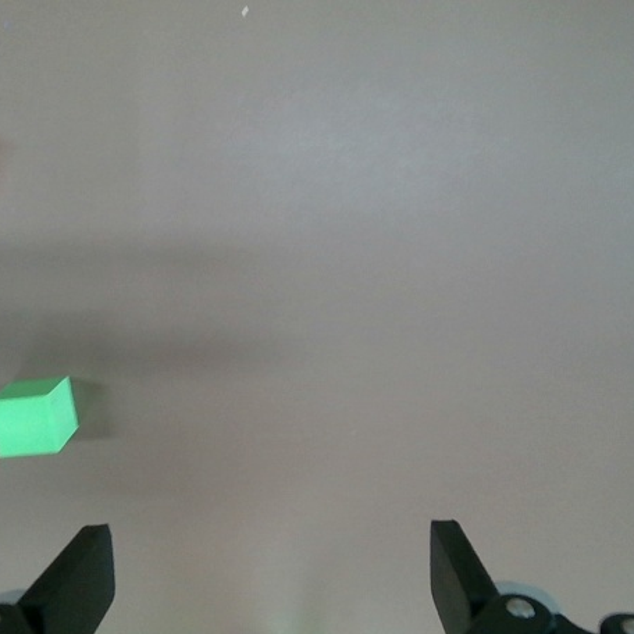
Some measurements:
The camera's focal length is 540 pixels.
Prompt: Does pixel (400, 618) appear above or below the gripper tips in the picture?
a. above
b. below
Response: b. below

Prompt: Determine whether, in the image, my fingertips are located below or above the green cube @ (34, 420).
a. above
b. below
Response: b. below

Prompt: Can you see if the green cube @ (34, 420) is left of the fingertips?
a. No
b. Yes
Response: b. Yes

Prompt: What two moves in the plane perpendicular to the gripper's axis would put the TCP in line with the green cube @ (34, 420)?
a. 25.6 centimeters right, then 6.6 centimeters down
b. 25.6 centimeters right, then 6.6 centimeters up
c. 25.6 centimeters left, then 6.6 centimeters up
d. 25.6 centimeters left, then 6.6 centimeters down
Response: d. 25.6 centimeters left, then 6.6 centimeters down

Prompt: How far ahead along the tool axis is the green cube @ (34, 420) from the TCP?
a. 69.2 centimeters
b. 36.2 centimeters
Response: b. 36.2 centimeters

